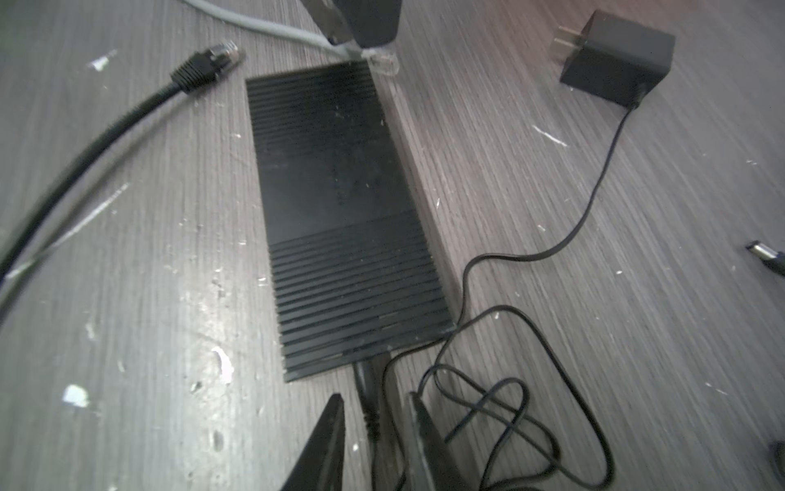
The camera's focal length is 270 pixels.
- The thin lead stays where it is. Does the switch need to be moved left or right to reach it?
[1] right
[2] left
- 1
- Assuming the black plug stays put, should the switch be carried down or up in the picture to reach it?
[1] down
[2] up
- 1
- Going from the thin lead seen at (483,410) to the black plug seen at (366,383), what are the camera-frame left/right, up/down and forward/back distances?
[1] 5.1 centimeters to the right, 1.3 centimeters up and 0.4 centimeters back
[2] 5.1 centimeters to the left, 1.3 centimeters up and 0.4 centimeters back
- 2
